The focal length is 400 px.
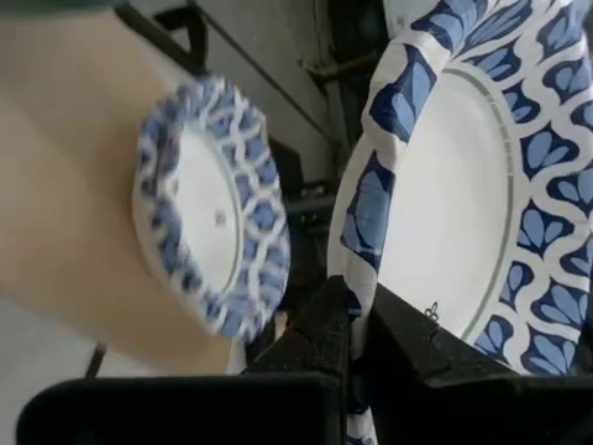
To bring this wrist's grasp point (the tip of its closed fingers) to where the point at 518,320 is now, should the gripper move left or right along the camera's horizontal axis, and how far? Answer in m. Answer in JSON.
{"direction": "right", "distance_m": 0.089}

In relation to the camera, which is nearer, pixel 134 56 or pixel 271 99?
pixel 134 56

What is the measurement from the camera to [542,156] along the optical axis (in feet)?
0.583

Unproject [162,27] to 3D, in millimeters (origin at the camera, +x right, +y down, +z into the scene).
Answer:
(-204, -296, 620)

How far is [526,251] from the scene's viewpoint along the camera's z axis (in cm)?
18.6

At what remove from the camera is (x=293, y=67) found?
3744mm

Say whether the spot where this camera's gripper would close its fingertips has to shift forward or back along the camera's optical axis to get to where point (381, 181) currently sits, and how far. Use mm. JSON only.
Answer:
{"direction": "back", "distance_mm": 23}

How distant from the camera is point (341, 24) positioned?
14.394 feet

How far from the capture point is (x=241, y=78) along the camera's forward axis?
107.20 inches

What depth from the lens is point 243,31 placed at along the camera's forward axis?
2833 mm

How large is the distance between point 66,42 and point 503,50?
25.1 centimetres

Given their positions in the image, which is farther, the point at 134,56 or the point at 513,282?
the point at 134,56

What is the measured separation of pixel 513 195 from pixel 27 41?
27.4 cm

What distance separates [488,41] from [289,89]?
11.591ft

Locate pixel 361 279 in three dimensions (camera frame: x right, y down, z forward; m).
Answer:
(0.014, 0.012, 0.086)

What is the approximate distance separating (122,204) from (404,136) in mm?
236

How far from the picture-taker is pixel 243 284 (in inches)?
13.46

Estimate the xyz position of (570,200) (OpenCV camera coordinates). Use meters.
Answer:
(0.125, -0.010, 0.175)

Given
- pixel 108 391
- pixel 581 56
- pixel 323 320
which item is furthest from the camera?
pixel 581 56

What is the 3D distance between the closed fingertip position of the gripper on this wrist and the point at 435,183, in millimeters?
73

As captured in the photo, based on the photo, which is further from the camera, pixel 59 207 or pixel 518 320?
pixel 59 207

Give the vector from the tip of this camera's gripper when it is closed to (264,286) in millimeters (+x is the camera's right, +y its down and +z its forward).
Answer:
(-43, 35, 240)

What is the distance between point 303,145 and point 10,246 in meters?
3.579

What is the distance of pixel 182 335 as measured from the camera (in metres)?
0.300

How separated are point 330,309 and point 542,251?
0.484ft

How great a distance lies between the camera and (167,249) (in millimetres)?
221

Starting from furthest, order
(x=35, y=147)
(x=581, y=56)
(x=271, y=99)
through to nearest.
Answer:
(x=271, y=99), (x=35, y=147), (x=581, y=56)
